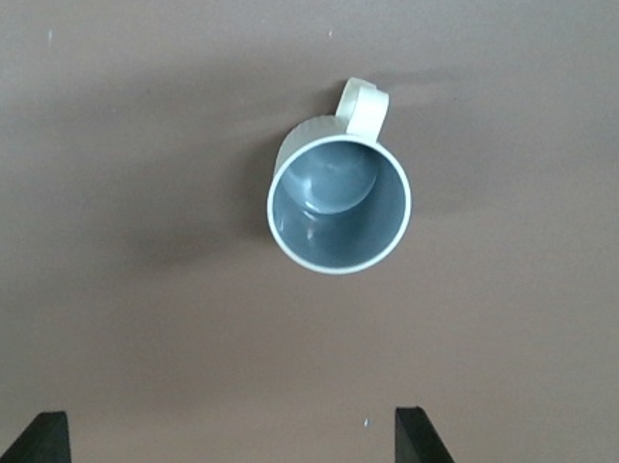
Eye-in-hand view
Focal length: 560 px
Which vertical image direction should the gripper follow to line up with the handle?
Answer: up
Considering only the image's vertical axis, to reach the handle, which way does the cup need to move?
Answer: up
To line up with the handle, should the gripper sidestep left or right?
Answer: right
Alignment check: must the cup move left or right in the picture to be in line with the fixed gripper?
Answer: left
